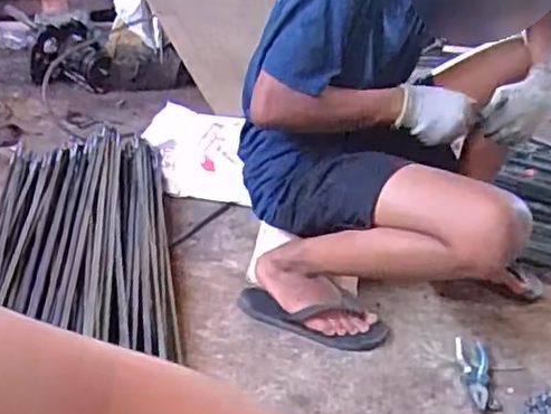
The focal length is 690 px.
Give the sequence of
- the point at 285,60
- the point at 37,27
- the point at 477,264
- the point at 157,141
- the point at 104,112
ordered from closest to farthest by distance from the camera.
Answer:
the point at 477,264
the point at 285,60
the point at 157,141
the point at 104,112
the point at 37,27

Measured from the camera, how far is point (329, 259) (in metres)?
1.144

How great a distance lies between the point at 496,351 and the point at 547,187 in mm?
828

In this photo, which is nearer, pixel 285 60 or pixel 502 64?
pixel 285 60

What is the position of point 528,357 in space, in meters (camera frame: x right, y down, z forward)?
(0.449, 0.268, 1.247)

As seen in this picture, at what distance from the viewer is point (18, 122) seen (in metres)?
1.908

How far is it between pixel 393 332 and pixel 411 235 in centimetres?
27.2

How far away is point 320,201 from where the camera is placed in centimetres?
112.6

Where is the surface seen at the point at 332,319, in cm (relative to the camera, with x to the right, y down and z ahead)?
(10.0, 19.8, 121.8)

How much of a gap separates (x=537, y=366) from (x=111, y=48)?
6.198ft

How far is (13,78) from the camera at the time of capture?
2.300 m

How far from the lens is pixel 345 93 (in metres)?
1.121

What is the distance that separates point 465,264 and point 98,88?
1.595m

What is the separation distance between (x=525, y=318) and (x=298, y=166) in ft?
1.919

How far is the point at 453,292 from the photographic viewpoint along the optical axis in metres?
1.421

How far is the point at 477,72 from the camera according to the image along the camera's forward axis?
1.404 meters

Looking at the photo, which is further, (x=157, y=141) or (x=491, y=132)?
(x=157, y=141)

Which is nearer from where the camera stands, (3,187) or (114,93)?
(3,187)

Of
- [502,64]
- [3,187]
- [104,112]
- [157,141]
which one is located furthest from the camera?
[104,112]

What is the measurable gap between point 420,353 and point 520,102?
0.466 m

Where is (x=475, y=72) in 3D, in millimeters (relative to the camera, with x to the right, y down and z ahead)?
(402, -271, 1407)

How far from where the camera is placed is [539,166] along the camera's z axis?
6.470 ft

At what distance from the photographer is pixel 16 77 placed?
90.57 inches
